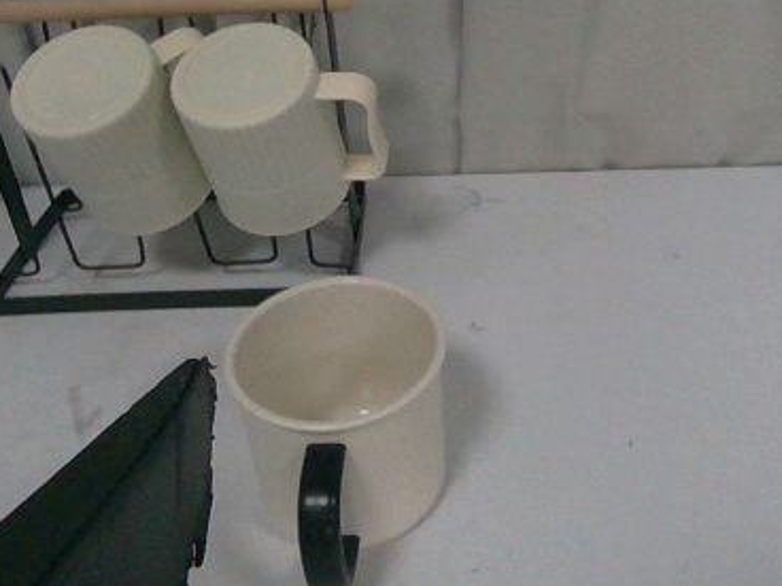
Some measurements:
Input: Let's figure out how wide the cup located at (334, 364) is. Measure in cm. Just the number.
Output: 7.9
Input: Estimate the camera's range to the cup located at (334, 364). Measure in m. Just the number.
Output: 0.422
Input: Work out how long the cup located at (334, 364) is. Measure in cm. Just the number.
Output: 11.8
